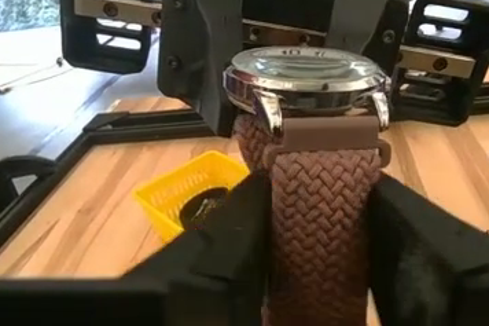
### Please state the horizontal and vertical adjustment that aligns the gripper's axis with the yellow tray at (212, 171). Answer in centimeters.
Left by 8.7 centimeters, then down by 20.0 centimeters

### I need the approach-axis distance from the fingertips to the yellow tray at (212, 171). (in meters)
0.382 meters

